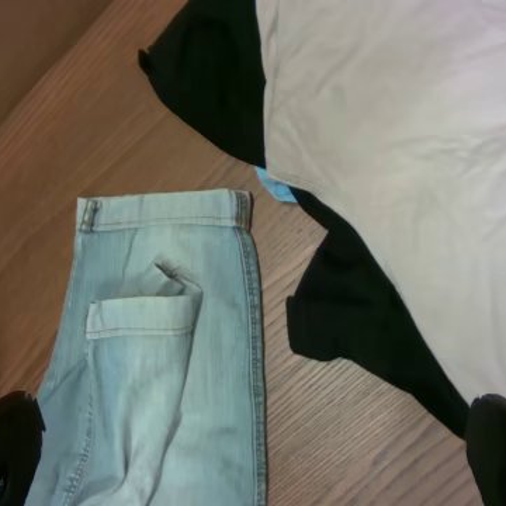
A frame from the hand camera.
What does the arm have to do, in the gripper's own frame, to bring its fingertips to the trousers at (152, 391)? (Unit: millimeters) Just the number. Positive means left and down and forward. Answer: (97, 227, 264)
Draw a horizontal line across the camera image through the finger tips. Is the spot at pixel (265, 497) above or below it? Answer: Below.
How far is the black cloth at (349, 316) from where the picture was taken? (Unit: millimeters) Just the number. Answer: 345
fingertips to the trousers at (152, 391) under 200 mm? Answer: No.
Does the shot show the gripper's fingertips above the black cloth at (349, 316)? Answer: No.
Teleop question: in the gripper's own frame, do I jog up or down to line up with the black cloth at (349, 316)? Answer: down
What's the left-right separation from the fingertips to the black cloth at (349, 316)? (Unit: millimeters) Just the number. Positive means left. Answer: -71
